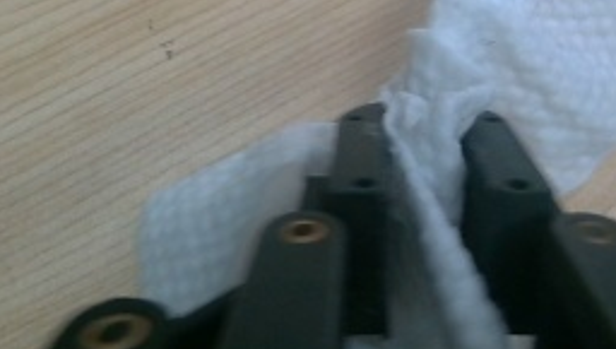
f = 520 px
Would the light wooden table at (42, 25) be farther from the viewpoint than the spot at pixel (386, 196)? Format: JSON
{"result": true}

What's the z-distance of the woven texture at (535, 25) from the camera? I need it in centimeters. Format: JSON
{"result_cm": 9.5}

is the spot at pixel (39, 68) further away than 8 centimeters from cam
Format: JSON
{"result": true}

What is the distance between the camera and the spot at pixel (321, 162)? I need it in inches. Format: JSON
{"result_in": 3.8}

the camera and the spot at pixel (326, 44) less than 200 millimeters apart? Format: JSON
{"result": true}

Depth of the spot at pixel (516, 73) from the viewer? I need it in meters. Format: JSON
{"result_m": 0.094}

